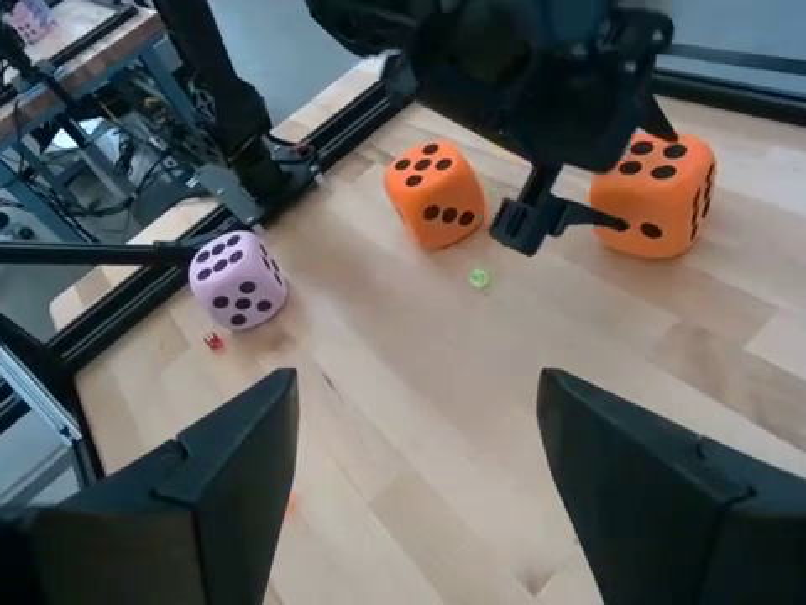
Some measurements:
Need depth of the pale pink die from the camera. 55.8 cm
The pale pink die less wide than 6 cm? No
